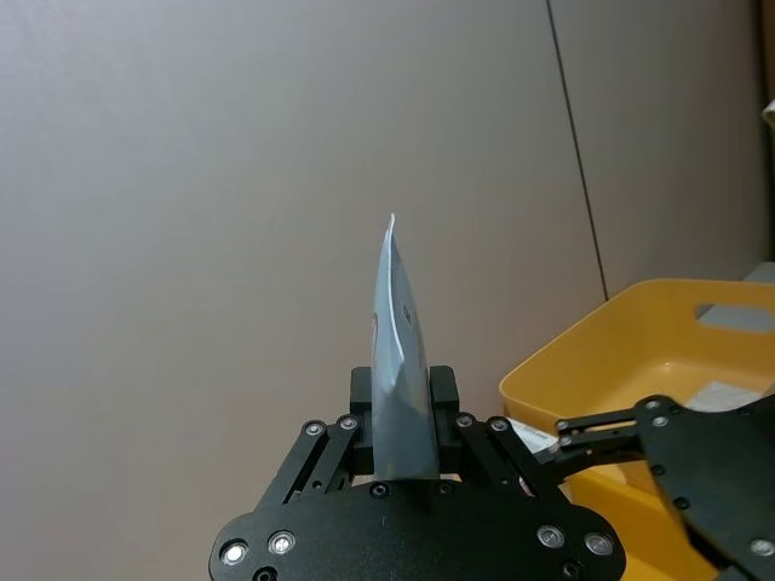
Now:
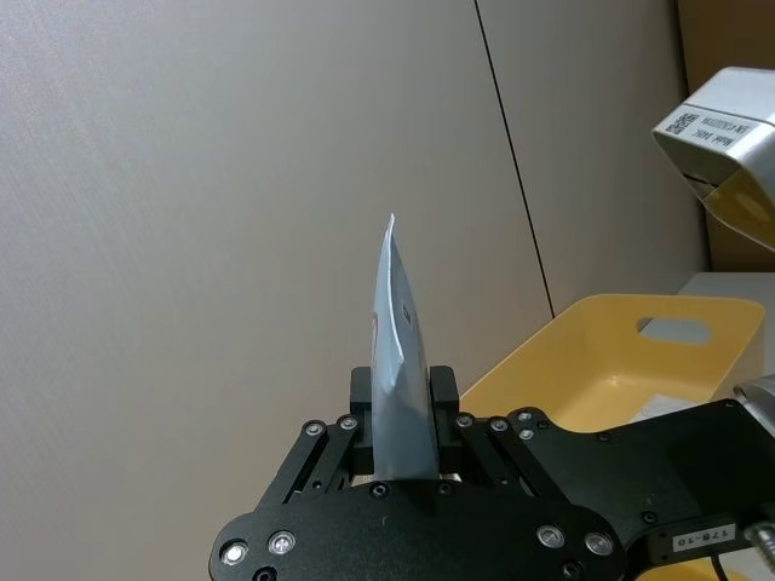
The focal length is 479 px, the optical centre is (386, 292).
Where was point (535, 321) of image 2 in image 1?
[588, 300]
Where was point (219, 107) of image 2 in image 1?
[287, 78]
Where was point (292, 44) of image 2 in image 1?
[357, 16]
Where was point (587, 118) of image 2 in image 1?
[653, 94]
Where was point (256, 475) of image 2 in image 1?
hidden
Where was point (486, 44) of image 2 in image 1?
[549, 16]
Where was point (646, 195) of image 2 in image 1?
[712, 177]
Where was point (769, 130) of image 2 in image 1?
out of view
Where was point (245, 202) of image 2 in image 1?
[308, 172]
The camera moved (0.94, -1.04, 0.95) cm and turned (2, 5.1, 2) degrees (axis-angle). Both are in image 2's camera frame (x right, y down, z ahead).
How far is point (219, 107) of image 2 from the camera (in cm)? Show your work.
Same point in image 1: (287, 78)
Lens distortion: small
With the camera's turn undone = (287, 78) rotated by (-2, -5.1, -2) degrees = (236, 97)
Shift in x = 236 − 219 = 17 px
Pixels from centre = 236 − 386 = -150 px
Depth = (focal length × move right − pixels from centre × move ahead) / shift = (479 × 0.94 − (-150) × 0.95) / 17 = (450.26 − (-142.5)) / 17 = 592.76 / 17 = 34.9 cm
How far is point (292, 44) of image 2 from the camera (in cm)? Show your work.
Same point in image 1: (357, 16)
Lens distortion: small
With the camera's turn undone = (357, 16) rotated by (-2, -5.1, -2) degrees = (306, 37)
Shift in x = 306 − 292 = 14 px
Pixels from centre = 306 − 386 = -80 px
Depth = (focal length × move right − pixels from centre × move ahead) / shift = (479 × 0.94 − (-80) × 0.95) / 14 = (450.26 − (-76)) / 14 = 526.26 / 14 = 37.6 cm
